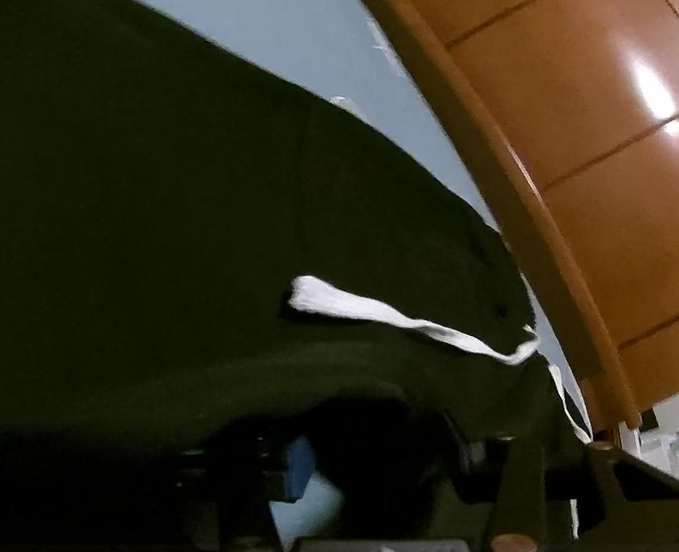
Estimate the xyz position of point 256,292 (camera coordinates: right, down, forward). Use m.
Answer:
(-0.027, 0.005, 0.146)

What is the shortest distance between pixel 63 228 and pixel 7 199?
1.9 centimetres

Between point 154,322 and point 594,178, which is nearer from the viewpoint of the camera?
point 154,322

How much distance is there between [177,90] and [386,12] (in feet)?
1.905

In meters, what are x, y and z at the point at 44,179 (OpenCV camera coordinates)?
(-0.084, -0.028, 0.103)

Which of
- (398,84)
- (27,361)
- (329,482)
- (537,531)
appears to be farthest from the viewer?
(398,84)

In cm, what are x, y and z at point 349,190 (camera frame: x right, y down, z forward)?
(0.5, -4.4, 22.5)

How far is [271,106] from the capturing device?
0.204 meters

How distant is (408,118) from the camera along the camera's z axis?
0.468 m

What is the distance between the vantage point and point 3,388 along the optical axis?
0.078 metres

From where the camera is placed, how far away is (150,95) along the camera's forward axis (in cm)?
14.7

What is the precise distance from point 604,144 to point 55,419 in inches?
25.75

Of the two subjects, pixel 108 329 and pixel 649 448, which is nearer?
pixel 108 329

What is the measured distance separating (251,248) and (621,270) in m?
0.570

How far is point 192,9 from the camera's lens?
8.54 inches

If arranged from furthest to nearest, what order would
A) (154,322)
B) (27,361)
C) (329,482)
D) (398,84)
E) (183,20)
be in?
(398,84) > (183,20) > (329,482) > (154,322) > (27,361)

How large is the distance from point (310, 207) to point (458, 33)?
1.791 feet

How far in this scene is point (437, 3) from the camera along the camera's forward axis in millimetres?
586

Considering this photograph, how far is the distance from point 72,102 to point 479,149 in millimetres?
559

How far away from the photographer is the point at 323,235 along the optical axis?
0.191 m

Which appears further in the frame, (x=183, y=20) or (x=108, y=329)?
(x=183, y=20)

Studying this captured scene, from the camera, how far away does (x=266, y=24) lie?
288mm

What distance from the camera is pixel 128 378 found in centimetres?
10.0
